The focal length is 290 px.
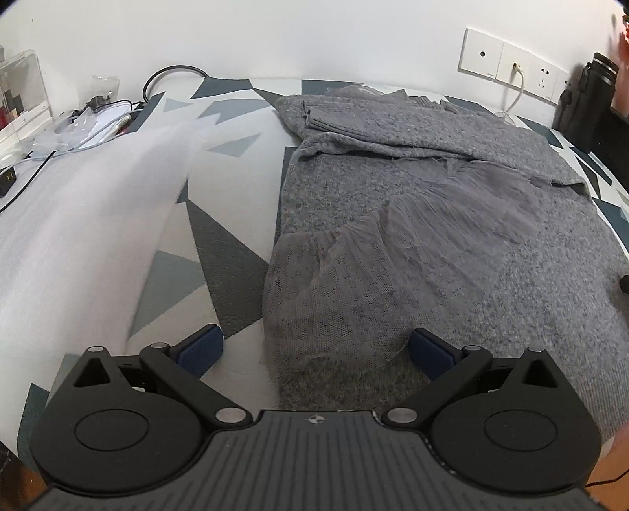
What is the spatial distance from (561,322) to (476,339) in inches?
3.36

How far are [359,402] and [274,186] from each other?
0.587 ft

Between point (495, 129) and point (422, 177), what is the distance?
189mm

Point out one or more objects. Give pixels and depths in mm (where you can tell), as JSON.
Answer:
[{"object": "sheer mesh panel", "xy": [354, 283]}, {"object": "white foam sheet", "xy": [79, 219], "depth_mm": 211}, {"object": "grey knit sweater", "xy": [451, 204], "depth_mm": 214}, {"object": "patterned table", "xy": [220, 251], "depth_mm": 189}, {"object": "clear box", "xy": [21, 90]}]

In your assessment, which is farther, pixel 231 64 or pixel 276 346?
pixel 231 64

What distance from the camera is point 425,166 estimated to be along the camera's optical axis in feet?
0.830

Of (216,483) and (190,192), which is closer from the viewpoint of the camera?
(216,483)

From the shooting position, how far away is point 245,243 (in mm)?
195

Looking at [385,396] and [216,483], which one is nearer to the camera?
[216,483]

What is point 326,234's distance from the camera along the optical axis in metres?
0.191

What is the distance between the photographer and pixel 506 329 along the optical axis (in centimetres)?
15.0

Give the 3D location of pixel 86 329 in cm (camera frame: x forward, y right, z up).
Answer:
(14.3, -14.9, -4.5)

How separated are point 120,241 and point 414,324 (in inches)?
8.59

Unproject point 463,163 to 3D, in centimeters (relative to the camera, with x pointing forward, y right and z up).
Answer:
(25.7, 14.9, 9.8)

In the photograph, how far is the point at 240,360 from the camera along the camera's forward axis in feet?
0.467

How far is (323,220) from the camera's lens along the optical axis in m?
0.203

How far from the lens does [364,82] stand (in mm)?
458

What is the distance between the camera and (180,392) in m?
0.066
